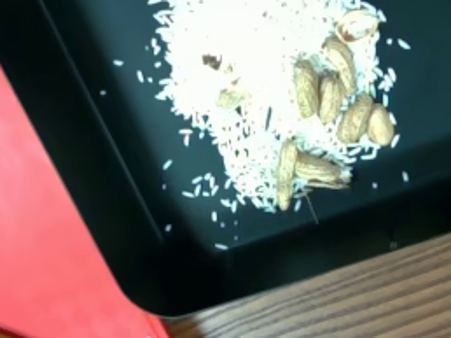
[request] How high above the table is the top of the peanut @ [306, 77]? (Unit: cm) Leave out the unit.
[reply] 1.8
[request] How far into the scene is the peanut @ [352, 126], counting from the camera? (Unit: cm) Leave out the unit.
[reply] 26.0
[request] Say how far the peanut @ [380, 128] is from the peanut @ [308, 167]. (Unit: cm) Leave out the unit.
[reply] 3.8
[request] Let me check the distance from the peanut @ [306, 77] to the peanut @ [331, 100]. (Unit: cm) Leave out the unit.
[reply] 1.6
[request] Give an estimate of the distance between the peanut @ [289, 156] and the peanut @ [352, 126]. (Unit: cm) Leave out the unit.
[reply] 3.2
